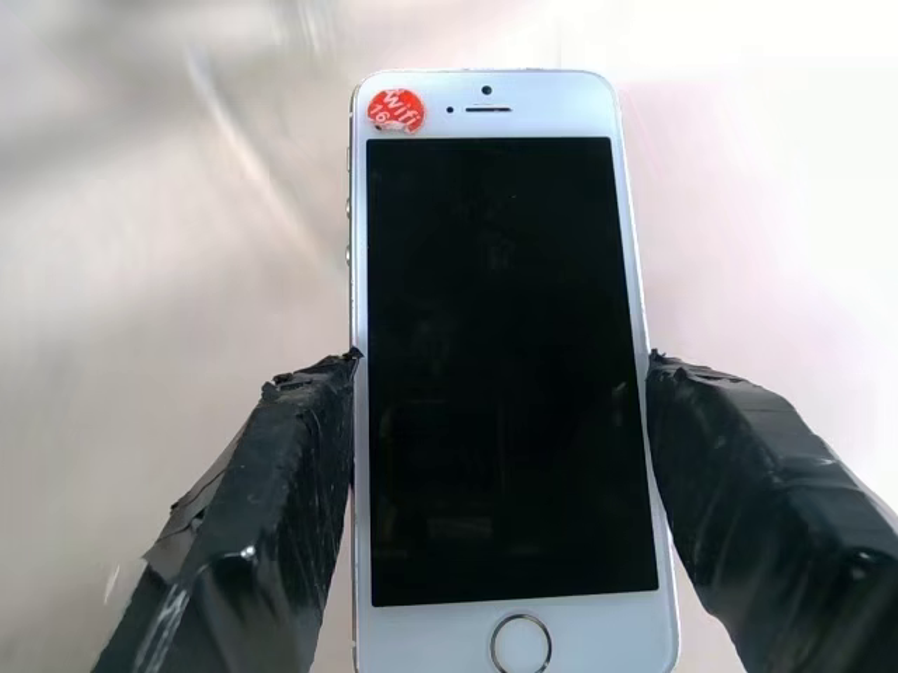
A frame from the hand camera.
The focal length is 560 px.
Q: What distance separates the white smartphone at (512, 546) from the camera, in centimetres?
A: The estimated depth of the white smartphone at (512, 546) from the camera is 9.1 centimetres.
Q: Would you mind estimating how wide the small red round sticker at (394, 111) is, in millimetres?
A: The real-world width of the small red round sticker at (394, 111) is close to 12 millimetres.
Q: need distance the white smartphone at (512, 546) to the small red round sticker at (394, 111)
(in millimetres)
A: The segment joining the white smartphone at (512, 546) and the small red round sticker at (394, 111) has a length of 88 millimetres.
